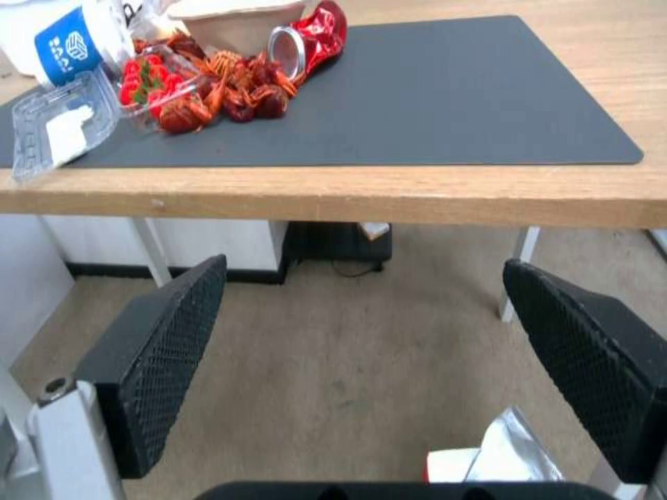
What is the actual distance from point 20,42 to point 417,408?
100.8 cm

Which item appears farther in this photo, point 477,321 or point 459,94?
point 477,321

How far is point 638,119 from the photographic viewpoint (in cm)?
28.2

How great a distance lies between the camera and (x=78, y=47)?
0.463 m

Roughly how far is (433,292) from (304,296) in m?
0.457

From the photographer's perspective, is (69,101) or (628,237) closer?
(69,101)

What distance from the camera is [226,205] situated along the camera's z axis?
0.290m

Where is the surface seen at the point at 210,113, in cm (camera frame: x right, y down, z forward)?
(-13.5, -11.2, 36.1)

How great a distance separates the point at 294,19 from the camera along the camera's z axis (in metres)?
0.458

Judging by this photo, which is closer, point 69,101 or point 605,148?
point 605,148

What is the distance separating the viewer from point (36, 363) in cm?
113.9

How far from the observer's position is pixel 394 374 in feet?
3.271

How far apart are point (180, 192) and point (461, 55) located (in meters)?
0.360

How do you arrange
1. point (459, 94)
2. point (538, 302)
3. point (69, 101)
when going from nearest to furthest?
1. point (538, 302)
2. point (459, 94)
3. point (69, 101)

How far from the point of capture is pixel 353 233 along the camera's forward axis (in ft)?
4.273

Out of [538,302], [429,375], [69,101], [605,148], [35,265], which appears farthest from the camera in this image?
[35,265]

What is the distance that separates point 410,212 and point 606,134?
6.78 inches

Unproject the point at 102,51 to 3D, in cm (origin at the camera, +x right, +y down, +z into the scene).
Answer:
(-33.1, -21.4, 46.9)

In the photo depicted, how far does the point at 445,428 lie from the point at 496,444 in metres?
0.357

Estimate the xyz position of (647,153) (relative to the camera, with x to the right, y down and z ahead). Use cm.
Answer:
(23.8, -5.7, 25.4)

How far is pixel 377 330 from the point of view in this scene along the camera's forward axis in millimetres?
1100

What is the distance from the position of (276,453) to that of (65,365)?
0.798m

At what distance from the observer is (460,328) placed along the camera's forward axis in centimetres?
108.0
